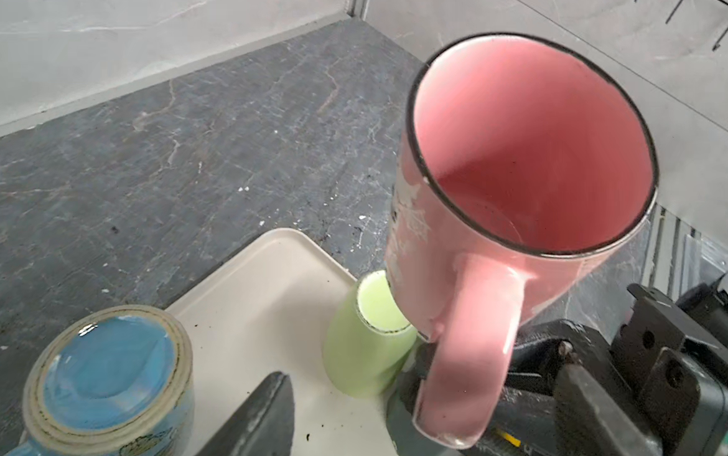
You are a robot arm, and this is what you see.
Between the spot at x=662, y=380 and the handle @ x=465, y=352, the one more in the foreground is the handle @ x=465, y=352.
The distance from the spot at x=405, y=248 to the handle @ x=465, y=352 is 0.05m.
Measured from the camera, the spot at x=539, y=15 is 0.67m away.
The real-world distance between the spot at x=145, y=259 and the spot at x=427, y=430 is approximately 0.42m.
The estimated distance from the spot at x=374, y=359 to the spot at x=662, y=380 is 0.27m.
